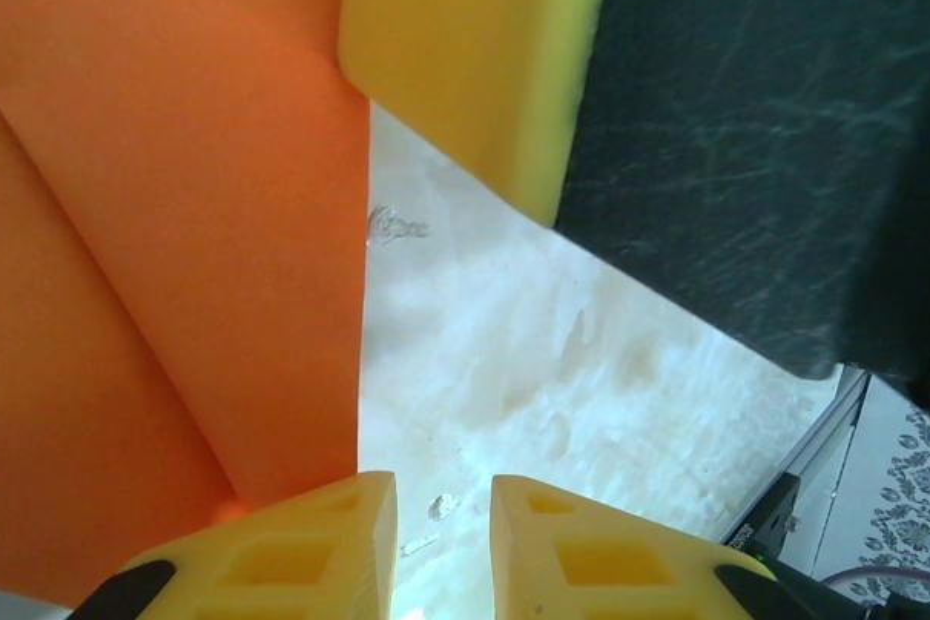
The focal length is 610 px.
The side of the gripper that the sheet at (189, 215) is on is the left.
The distance between the lens and the sheet at (189, 215) is 2.9 inches.
In the wrist camera image, the vertical offset of the sheet at (189, 215) from the gripper's pointing line is 1.8 inches up.
